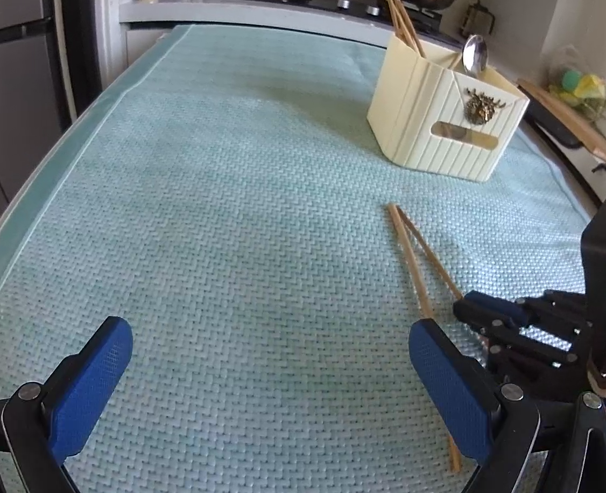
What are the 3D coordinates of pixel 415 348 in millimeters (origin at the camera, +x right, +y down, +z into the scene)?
(40, 36, 109)

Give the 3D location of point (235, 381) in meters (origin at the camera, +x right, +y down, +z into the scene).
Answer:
(-0.036, 0.077, 0.176)

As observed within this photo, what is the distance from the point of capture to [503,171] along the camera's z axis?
41.8 cm

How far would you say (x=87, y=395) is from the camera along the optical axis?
0.070m

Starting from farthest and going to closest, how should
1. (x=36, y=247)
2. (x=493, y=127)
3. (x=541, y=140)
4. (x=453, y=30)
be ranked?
1. (x=453, y=30)
2. (x=541, y=140)
3. (x=493, y=127)
4. (x=36, y=247)

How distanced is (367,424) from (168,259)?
169 millimetres

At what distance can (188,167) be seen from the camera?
0.940 ft

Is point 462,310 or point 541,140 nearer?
point 462,310

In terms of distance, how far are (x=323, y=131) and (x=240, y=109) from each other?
4.10 inches

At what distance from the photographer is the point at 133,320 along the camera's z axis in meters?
0.184

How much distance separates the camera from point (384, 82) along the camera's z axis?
1.174 feet

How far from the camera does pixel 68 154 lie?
269 mm

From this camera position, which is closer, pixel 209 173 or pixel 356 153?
pixel 209 173

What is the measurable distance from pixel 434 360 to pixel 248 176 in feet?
0.795

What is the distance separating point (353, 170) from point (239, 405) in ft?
0.819

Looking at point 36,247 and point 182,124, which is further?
point 182,124

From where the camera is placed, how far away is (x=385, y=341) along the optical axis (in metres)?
0.212

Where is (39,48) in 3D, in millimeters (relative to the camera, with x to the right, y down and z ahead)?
(-668, -505, 537)

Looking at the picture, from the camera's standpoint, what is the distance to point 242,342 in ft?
0.633

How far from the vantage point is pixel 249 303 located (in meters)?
0.212

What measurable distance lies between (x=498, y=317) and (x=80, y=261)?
0.294 meters

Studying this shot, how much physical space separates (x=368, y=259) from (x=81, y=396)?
22.0 centimetres

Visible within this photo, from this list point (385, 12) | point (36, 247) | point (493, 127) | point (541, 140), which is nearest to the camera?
point (36, 247)
